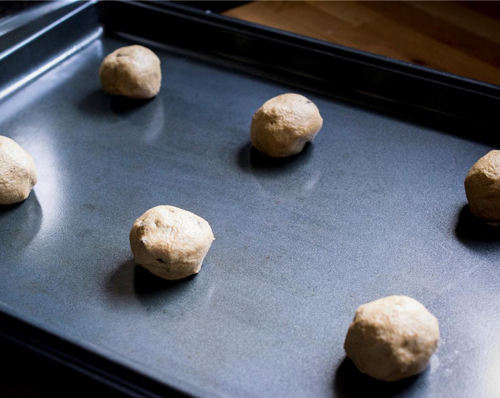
- Can you measure the spot at (238, 318) to the ball of cookie dough near (392, 338) in centimeters? Just the number.
= 7.6
- Can you measure the spot at (229, 279) to the spot at (252, 232) in centimeters? Just the number.
= 3.5
- camera to the ball of cookie dough near (392, 338) distance pls
[centimeters] Just the number.
= 36.8
